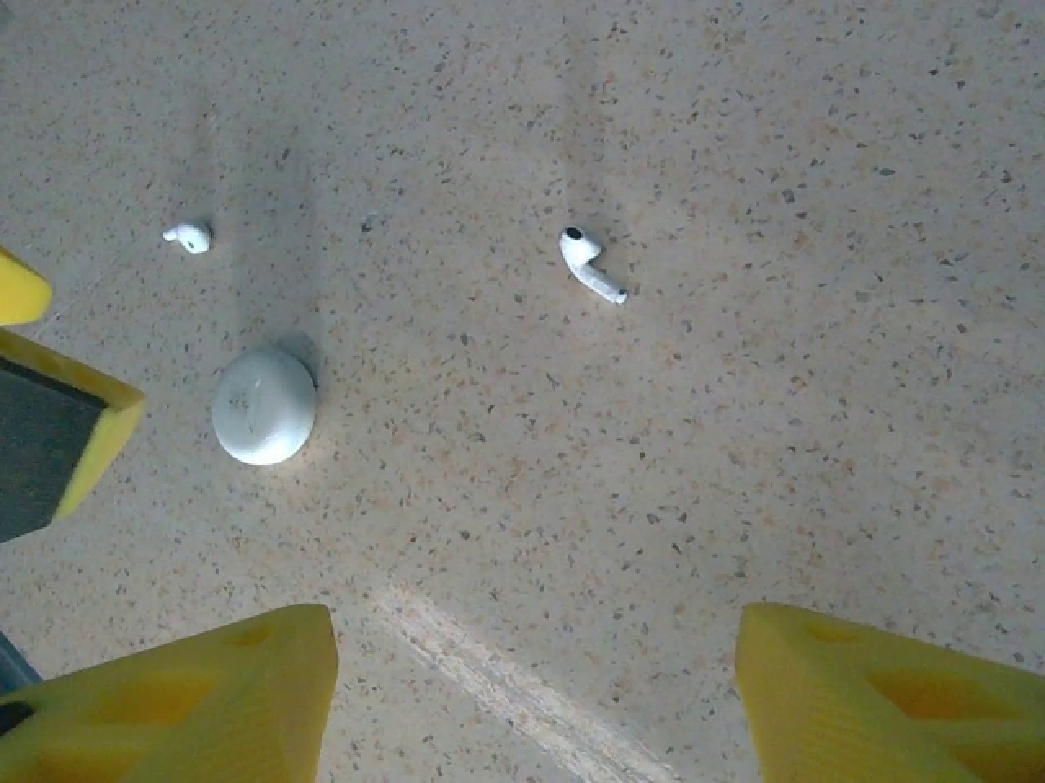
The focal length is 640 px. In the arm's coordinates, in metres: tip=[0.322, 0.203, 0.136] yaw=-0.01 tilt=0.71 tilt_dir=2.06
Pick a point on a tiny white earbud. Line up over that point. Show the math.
Tiny white earbud: pixel (578, 248)
Where the gripper would land: (681, 556)
Offset right in the picture ~ -0.027 m
Offset up in the picture ~ 0.104 m
Picture right, in the arm's axes = (cos(yaw), sin(yaw)) = (cos(-0.01), sin(-0.01)) = (1.000, -0.010)
Picture up, in the arm's axes = (-sin(yaw), cos(yaw)) = (0.010, 1.000)
Move = offset right * picture right + offset up * picture up = -0.027 * (1.000, -0.010) + 0.104 * (0.010, 1.000) = (-0.026, 0.104) m
New position = tip + move = (0.322, 0.203) + (-0.026, 0.104) = (0.296, 0.307) m
Distance to move = sqrt((-0.026)**2 + 0.104**2) = 0.107 m
Lined up to begin with (within 0.02 m)? 0.107 >= 0.02, so no
